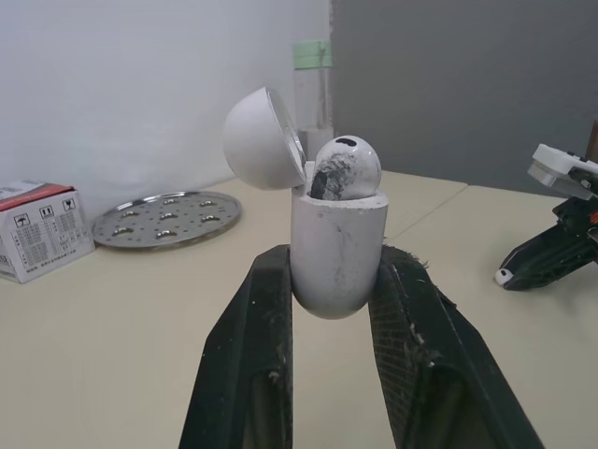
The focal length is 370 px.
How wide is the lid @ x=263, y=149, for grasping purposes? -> Roughly 1.6 cm.
